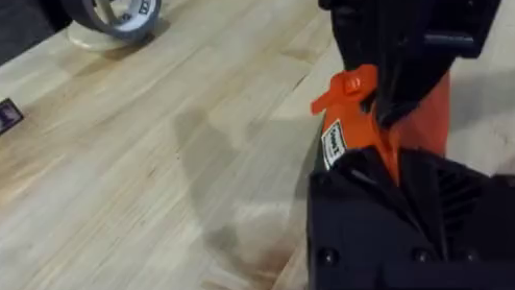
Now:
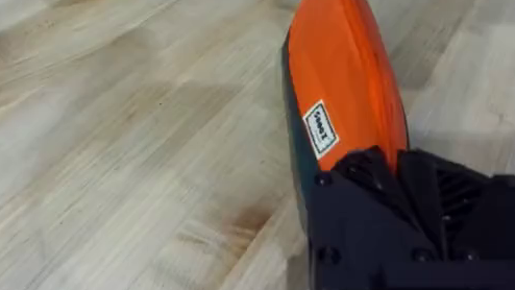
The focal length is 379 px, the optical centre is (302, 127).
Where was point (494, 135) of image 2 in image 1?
[501, 156]
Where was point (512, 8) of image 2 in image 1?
[505, 31]
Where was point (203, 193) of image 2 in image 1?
[225, 240]
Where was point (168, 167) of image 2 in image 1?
[190, 218]
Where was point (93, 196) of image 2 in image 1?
[122, 252]
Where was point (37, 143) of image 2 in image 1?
[67, 206]
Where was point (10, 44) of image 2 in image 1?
[39, 115]
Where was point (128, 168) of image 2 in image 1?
[153, 222]
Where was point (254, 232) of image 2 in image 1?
[276, 274]
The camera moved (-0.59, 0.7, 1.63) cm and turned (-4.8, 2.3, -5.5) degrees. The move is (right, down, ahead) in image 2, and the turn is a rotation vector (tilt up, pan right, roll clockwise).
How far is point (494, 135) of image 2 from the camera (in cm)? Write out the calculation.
Match in image 1: (501, 156)
Lens distortion: small
With the camera's turn undone = (501, 156) rotated by (4.8, -2.3, 5.5) degrees = (479, 142)
Parallax in x = 479 - 494 = -15 px
Pixels from centre = 479 - 302 = 177 px
Depth = (focal length × move right - pixels from centre × move ahead) / parallax = (379 × (-0.59) - 177 × 1.63) / (-15) = (-223.61 - 288.51) / (-15) = -512.12 / (-15) = 34.1 cm
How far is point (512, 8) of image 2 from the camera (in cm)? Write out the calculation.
Match in image 1: (505, 31)
Lens distortion: small
With the camera's turn undone = (505, 31) rotated by (4.8, -2.3, 5.5) degrees = (500, 18)
Parallax in x = 500 - 512 = -12 px
Pixels from centre = 500 - 302 = 198 px
Depth = (focal length × move right - pixels from centre × move ahead) / parallax = (379 × (-0.59) - 198 × 1.63) / (-12) = (-223.61 - 322.74) / (-12) = -546.35 / (-12) = 45.5 cm
